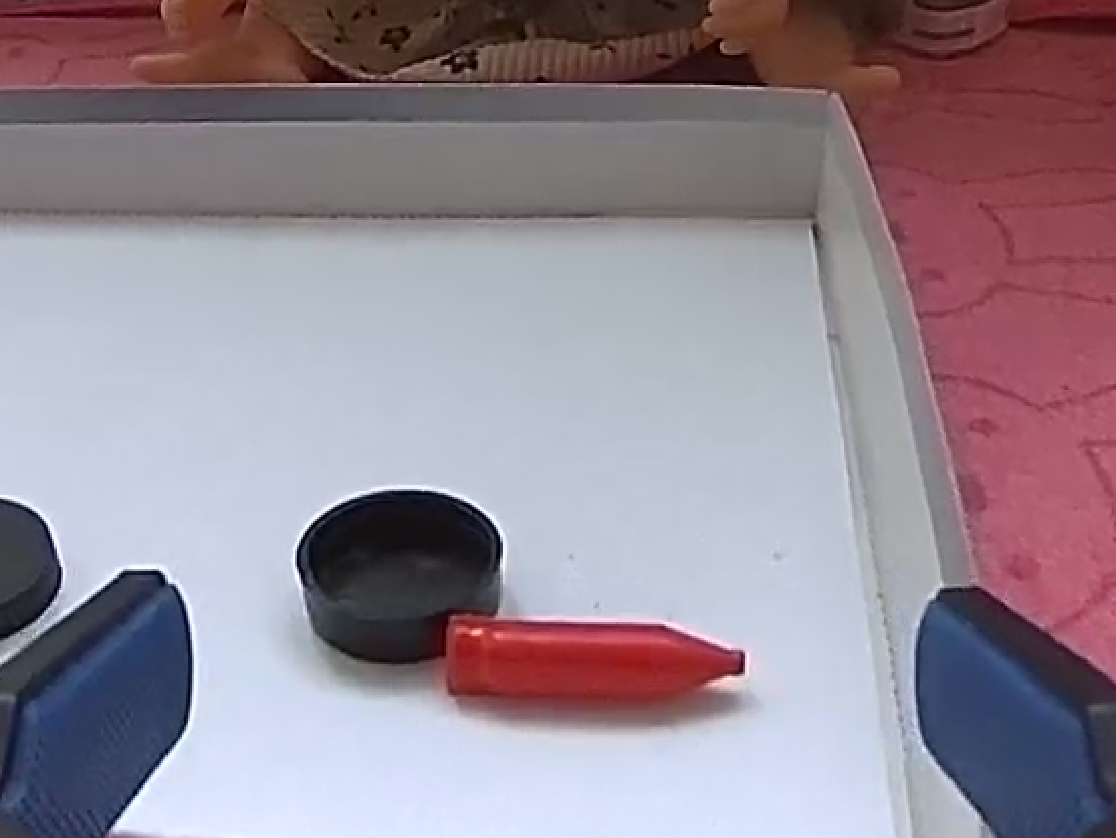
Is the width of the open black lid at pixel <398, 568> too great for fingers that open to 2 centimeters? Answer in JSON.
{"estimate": true}
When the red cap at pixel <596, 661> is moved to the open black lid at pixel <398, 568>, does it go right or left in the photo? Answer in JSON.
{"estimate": "left"}
